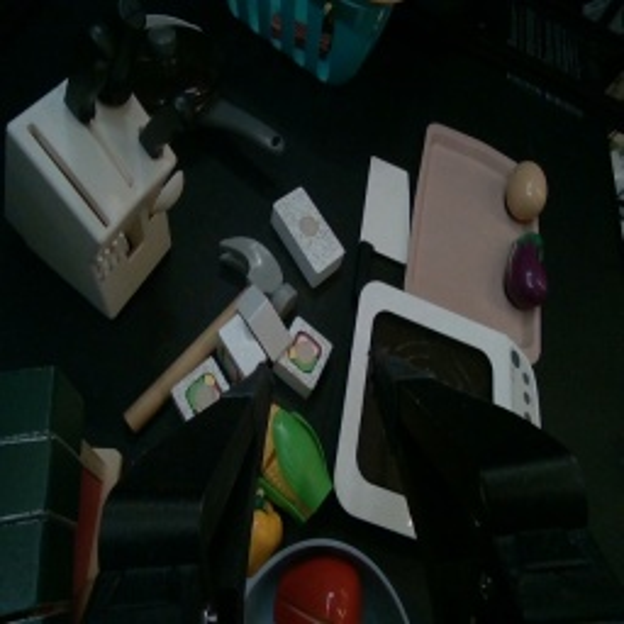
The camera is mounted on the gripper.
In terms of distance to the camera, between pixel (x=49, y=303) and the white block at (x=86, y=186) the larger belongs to pixel (x=49, y=303).
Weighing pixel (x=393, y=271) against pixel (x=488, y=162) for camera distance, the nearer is pixel (x=393, y=271).
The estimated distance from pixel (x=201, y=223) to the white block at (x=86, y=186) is 14 cm.
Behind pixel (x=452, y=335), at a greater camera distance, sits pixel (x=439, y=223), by 9 cm.
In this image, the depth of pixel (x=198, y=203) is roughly 40 cm.
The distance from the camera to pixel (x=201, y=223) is 40 cm.
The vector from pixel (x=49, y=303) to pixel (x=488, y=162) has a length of 53 cm.
